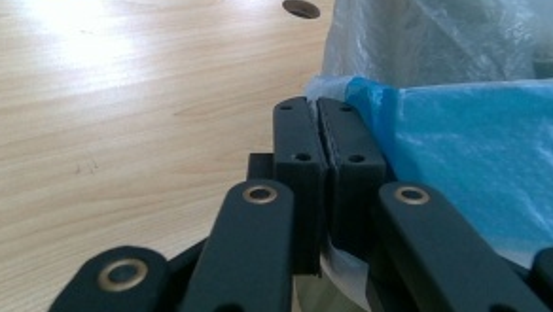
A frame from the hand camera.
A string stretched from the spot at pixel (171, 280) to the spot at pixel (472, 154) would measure 7 cm.
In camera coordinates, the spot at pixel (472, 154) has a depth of 9 cm.
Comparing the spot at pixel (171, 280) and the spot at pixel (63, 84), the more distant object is the spot at pixel (63, 84).
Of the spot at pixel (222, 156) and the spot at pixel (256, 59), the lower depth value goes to the spot at pixel (222, 156).
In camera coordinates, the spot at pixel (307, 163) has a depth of 9 cm.
